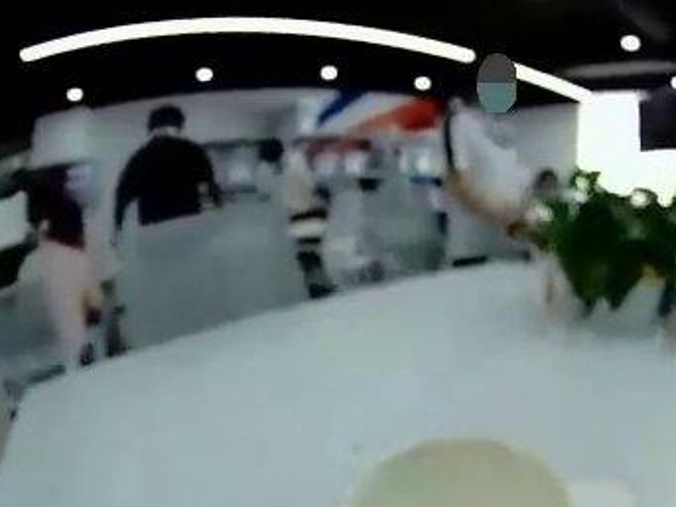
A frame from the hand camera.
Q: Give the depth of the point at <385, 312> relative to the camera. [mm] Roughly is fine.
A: Around 886 millimetres.
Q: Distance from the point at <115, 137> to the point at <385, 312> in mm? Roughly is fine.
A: Around 4466 millimetres.
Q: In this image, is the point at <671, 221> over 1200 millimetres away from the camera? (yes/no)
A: No.
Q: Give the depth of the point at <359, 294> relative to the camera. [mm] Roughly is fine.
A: Around 1053 millimetres.
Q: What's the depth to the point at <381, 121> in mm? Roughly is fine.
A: Around 5482 millimetres.
